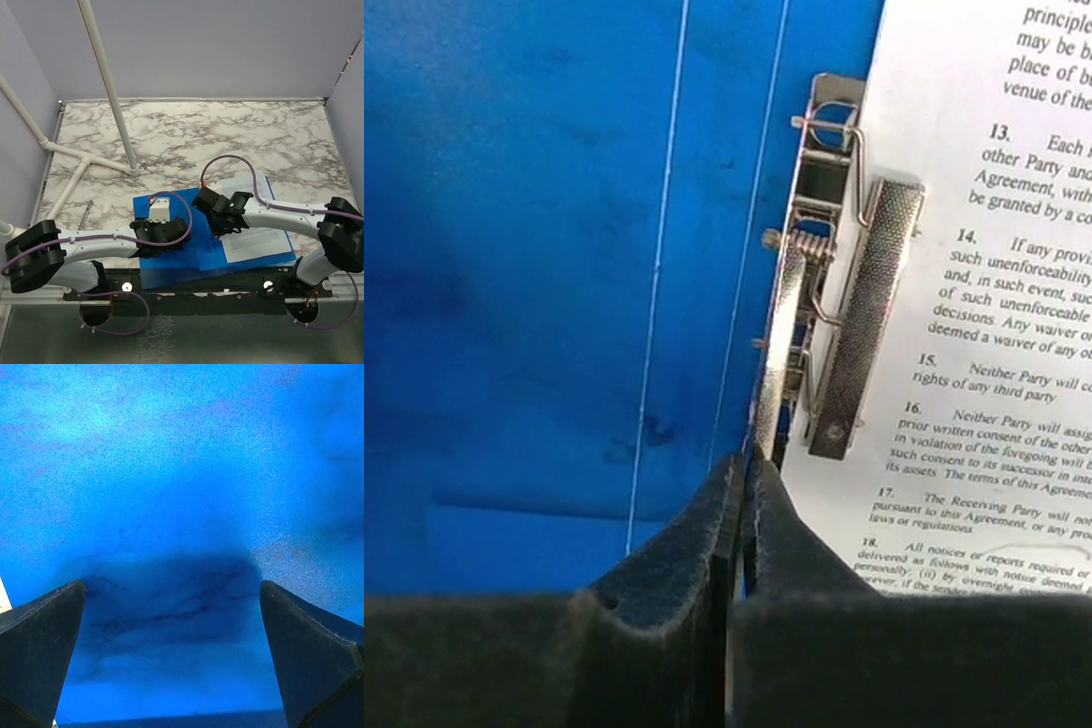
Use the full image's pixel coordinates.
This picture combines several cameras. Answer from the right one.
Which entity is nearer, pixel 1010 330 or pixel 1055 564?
pixel 1010 330

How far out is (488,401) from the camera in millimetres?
171

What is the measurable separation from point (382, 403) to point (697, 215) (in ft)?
0.297

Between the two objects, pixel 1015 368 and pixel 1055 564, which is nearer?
pixel 1015 368

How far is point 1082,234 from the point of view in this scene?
0.483 feet

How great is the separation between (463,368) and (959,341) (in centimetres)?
11.7

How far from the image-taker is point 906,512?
182 mm

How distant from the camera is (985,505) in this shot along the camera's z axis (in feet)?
0.595

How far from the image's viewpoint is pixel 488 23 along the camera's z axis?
0.134m

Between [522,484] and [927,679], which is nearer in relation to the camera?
[927,679]

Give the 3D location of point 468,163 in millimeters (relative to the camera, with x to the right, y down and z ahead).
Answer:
(-53, -41, 146)

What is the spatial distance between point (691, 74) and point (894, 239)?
53 millimetres

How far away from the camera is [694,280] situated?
0.155m

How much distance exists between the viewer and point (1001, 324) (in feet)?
0.514

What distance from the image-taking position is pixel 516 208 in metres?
0.149

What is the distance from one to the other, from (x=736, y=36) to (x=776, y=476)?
0.084 meters

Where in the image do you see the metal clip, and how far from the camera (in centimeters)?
(871, 299), 15.3 centimeters

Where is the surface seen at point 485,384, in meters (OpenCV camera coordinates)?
(-0.057, 0.005, 0.168)
